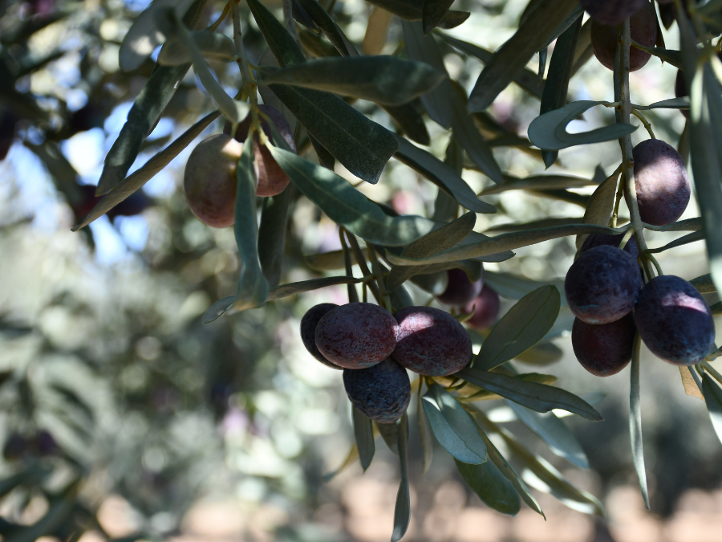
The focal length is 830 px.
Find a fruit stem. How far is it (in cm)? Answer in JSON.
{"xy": [626, 140], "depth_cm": 22.6}
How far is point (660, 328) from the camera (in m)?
0.19
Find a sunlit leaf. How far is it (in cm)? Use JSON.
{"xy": [529, 393], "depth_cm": 22.3}
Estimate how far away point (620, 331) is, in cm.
20.9
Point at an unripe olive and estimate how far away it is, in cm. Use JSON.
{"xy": [212, 181], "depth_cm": 21.0}
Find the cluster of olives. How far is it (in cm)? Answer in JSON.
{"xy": [626, 289], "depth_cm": 19.5}
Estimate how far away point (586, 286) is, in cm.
19.4
